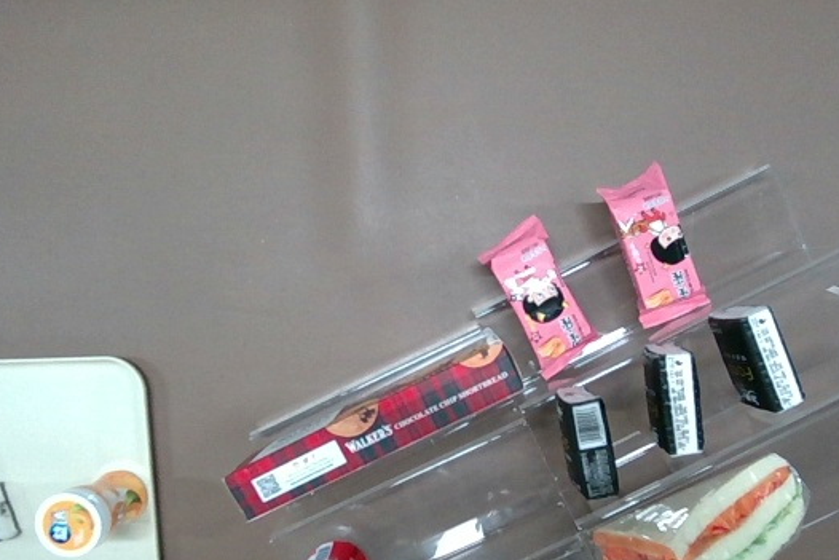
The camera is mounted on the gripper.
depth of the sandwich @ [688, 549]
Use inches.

13.6 in

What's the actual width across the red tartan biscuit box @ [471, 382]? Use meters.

0.041 m

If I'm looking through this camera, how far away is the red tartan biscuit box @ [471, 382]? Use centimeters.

45.9 cm

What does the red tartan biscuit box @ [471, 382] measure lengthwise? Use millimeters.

237 mm

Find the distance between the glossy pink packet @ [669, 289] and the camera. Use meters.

0.495 m

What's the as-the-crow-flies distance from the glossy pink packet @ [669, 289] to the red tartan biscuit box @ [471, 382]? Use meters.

0.180 m

